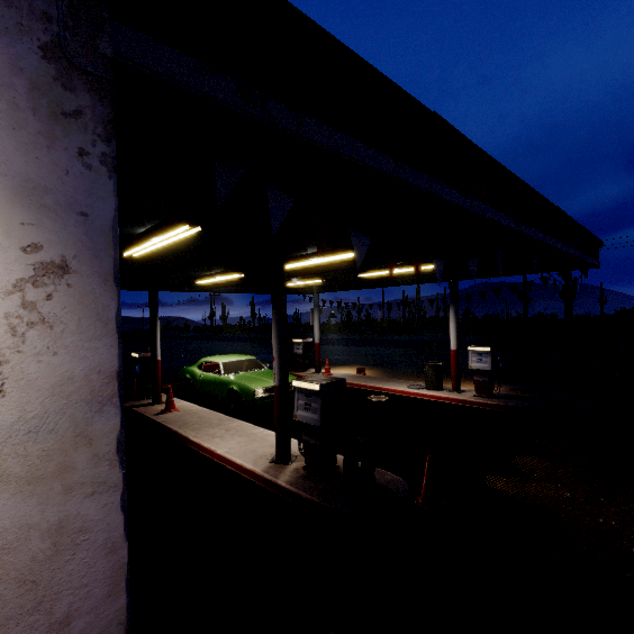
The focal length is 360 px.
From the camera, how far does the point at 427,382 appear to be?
1214 centimetres

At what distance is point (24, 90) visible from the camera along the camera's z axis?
139 centimetres

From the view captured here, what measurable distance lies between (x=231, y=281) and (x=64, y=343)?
13234mm

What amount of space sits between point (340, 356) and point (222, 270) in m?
13.1

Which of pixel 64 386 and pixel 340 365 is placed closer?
pixel 64 386

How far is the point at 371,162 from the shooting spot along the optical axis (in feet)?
9.93

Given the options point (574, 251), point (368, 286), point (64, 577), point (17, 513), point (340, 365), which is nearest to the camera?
point (17, 513)

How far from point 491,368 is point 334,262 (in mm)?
5564

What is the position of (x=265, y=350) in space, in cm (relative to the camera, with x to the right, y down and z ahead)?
(-426, 276, 2973)

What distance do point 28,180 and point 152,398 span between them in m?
10.7

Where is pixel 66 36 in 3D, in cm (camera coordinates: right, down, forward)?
(-105, -118, 148)

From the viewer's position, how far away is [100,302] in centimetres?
157

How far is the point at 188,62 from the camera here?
189 centimetres

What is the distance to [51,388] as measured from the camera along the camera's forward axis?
4.71ft

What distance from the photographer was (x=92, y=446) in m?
1.54

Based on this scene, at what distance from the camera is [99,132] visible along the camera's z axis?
5.18 ft

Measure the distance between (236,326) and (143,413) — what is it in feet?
226

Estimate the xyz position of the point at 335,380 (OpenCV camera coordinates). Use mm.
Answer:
(299, 1040, 5893)

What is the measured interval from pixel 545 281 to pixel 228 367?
417 inches

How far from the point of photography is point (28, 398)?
54.4 inches

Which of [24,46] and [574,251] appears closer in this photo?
[24,46]

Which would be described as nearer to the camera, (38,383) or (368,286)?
(38,383)

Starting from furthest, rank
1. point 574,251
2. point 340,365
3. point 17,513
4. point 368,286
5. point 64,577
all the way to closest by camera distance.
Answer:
point 340,365 > point 368,286 > point 574,251 > point 64,577 > point 17,513
